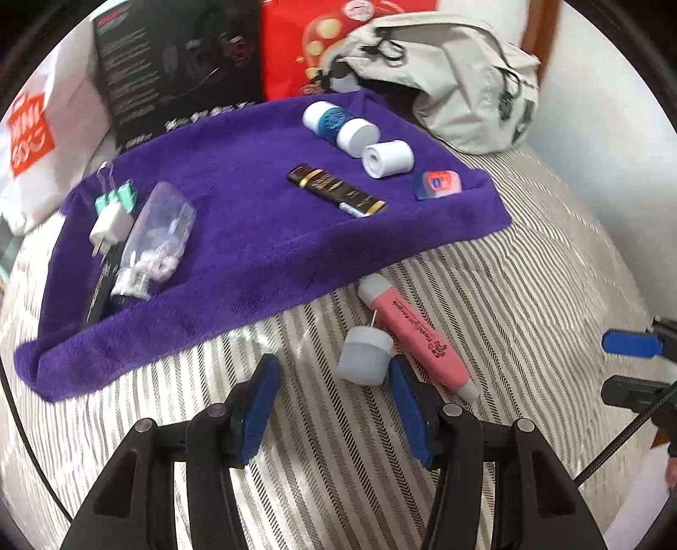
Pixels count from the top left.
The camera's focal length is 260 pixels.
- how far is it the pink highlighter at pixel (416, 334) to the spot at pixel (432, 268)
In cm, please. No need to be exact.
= 6
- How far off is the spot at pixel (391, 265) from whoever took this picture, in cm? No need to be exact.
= 16
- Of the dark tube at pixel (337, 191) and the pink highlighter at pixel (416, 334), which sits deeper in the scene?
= dark tube
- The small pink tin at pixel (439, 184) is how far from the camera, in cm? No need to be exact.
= 16
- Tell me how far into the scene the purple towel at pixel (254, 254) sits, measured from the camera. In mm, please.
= 111
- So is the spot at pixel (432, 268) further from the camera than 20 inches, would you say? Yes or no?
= No
